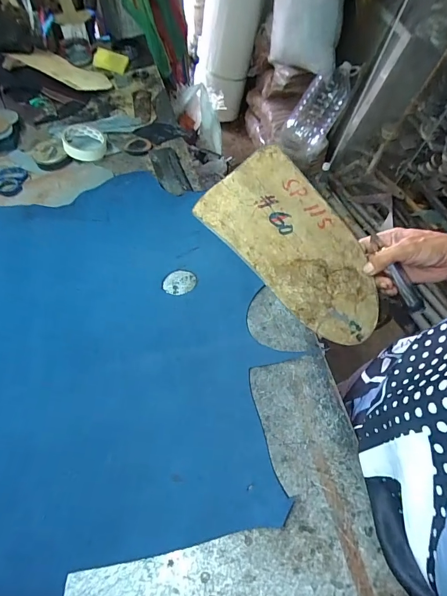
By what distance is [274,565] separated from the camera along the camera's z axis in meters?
0.386

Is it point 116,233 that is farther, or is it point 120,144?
point 120,144

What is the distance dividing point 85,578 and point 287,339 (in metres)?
0.366

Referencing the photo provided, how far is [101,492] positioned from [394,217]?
1629 millimetres

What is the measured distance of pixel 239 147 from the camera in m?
2.150

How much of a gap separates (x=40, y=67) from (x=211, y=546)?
3.492 ft

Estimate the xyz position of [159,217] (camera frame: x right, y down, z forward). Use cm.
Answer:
(-11.2, -14.2, 62.0)

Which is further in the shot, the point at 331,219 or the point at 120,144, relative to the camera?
the point at 120,144

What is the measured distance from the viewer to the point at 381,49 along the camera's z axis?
57.00 inches

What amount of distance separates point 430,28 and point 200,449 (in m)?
1.698

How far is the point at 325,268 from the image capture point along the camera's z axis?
471 mm

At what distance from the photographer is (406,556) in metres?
0.333

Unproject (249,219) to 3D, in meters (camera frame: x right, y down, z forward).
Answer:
(0.034, -0.103, 0.464)

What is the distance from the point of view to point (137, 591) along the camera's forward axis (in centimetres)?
37.8

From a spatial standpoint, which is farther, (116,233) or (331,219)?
(116,233)

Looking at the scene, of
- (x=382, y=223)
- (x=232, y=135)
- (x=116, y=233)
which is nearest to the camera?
(x=116, y=233)

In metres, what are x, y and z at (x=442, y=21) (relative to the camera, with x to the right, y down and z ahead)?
(0.760, -0.958, 1.227)

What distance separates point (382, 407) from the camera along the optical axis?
0.346 meters

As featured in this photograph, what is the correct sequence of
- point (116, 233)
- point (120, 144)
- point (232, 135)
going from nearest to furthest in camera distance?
point (116, 233) < point (120, 144) < point (232, 135)

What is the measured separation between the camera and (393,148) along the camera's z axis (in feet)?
5.620

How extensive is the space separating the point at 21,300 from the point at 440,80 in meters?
1.638

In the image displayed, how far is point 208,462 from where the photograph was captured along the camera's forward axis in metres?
0.441

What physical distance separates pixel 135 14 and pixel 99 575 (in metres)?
1.176
